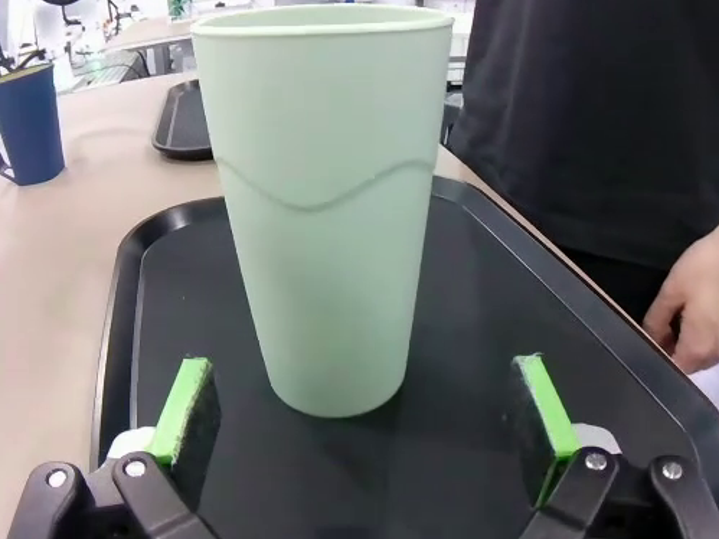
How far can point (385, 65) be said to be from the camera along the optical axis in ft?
0.443

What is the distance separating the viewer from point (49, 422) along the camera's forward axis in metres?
0.225

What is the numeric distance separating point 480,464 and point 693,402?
0.115 m

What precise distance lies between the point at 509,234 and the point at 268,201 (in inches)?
9.10

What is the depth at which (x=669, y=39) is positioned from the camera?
0.962 ft

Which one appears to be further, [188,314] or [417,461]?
[188,314]

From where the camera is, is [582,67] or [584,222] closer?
[582,67]

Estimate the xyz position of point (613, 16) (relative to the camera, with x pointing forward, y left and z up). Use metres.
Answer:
(0.306, -0.178, 0.178)

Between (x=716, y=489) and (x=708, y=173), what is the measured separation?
24.9 cm

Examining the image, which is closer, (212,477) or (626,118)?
(212,477)

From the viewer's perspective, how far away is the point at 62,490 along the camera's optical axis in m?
0.081

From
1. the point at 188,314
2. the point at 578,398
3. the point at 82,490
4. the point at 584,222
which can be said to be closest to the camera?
the point at 82,490

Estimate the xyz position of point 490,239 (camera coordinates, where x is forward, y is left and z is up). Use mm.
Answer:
(354, -91, 20)

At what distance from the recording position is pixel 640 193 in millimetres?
350

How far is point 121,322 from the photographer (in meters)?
0.275

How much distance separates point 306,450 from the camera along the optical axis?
21.4 cm

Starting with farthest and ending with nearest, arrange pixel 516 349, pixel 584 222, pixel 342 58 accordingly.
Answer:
pixel 584 222 → pixel 516 349 → pixel 342 58

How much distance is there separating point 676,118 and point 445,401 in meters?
0.266

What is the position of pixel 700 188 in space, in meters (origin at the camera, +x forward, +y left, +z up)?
(0.329, -0.256, 0.061)

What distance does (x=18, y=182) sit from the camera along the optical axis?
1.559ft

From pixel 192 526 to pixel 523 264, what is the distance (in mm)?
287

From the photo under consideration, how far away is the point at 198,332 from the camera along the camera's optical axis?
0.924 ft
